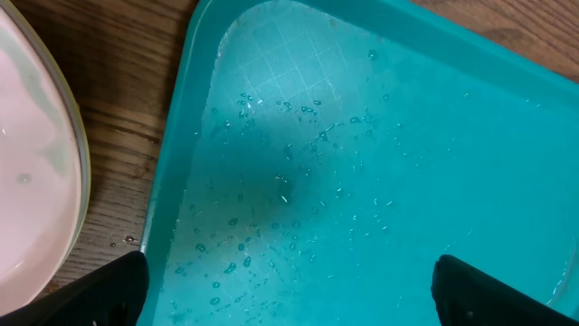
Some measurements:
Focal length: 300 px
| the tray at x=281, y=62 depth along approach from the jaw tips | 8.8 cm |
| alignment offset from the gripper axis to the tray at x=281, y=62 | Left: 0.4 cm, up: 5.2 cm |
